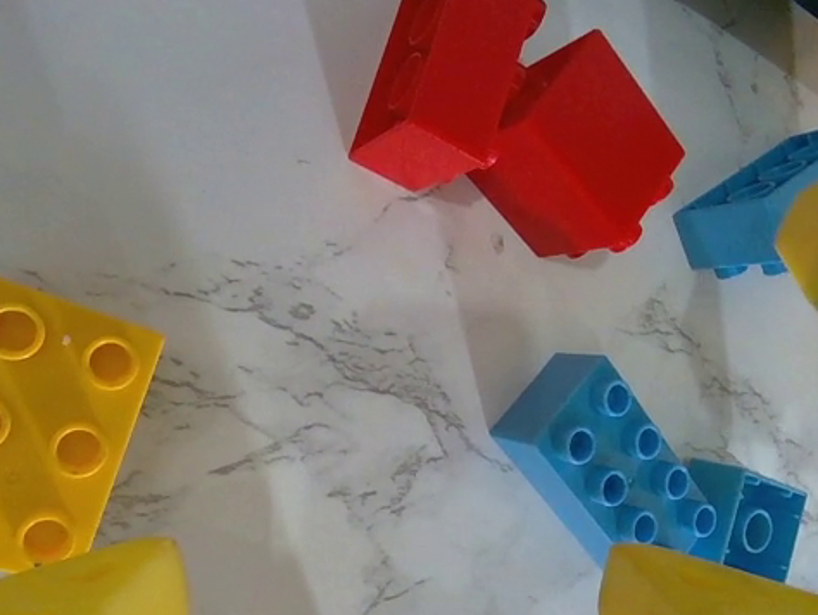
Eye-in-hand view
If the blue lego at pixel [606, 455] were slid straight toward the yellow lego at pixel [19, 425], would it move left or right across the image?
left
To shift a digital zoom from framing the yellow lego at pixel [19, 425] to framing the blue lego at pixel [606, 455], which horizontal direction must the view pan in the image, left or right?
right
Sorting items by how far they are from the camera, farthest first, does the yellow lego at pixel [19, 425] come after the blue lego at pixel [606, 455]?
yes
